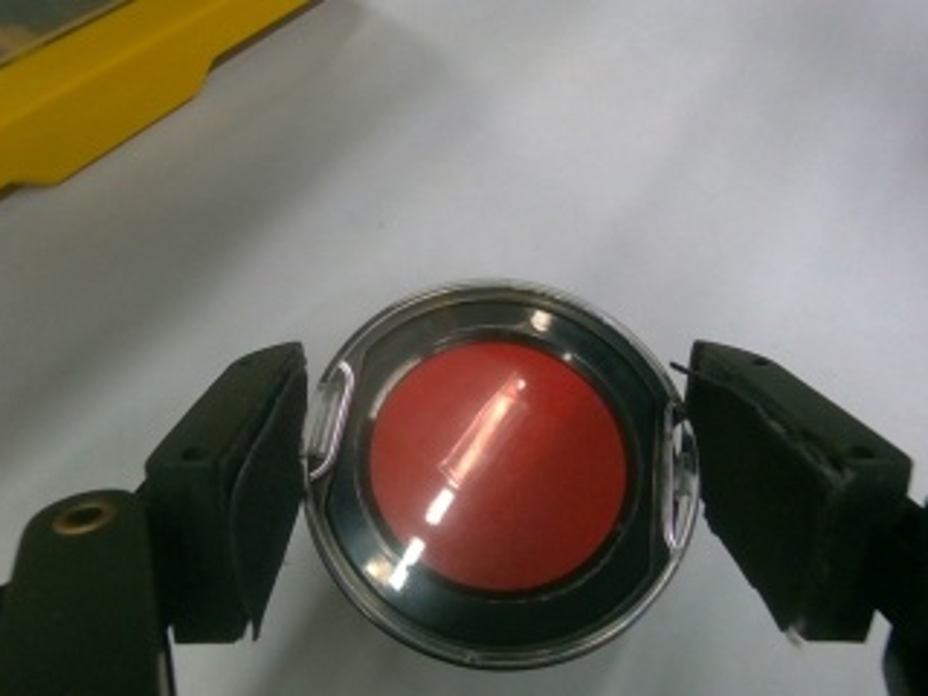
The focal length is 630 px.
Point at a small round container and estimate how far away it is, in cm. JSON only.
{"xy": [500, 445], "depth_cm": 8.4}
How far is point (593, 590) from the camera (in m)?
0.079
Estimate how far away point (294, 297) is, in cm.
15.7
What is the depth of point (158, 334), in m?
0.147
